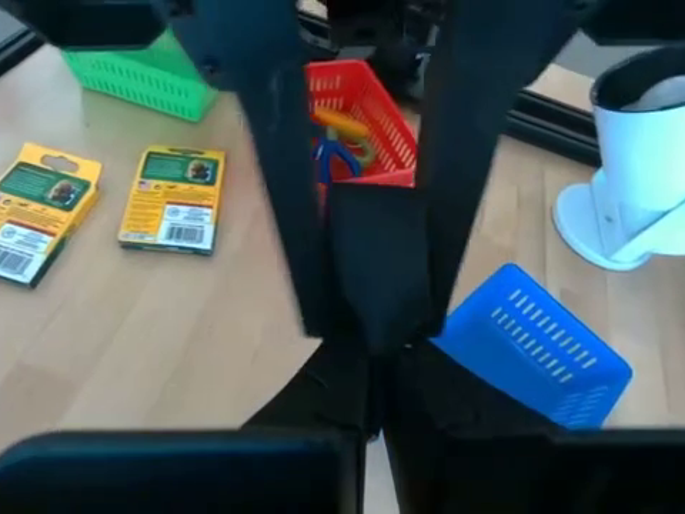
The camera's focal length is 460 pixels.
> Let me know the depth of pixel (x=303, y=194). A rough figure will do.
~4 inches
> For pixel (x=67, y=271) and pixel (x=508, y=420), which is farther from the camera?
Pixel (x=67, y=271)
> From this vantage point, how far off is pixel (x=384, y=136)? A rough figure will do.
~18 inches
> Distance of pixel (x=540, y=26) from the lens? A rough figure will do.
~3 inches
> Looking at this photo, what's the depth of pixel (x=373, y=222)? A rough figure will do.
~4 inches
